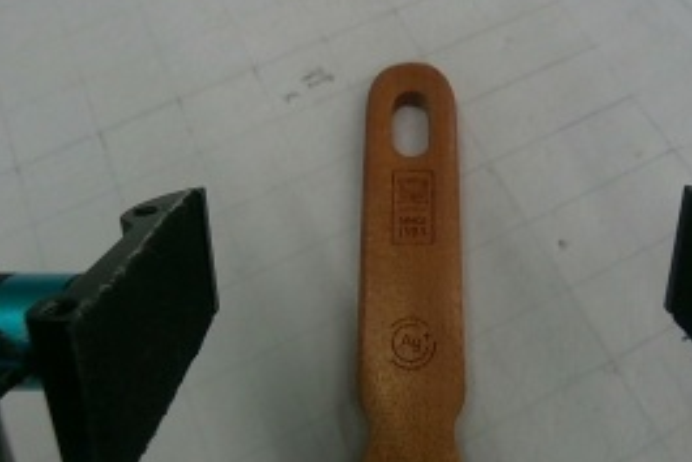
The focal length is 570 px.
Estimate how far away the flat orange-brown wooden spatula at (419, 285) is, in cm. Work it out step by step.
Actual size ≈ 2.3 cm
Endpoints: (361, 285), (460, 285)
Apparent size = 460 - 361 = 99 px
Distance = focal length · actual size / apparent size = 570 · 2.3 / 99 = 13.2 cm
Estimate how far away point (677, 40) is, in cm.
17.0
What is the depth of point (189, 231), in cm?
9.2
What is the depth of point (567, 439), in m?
0.129
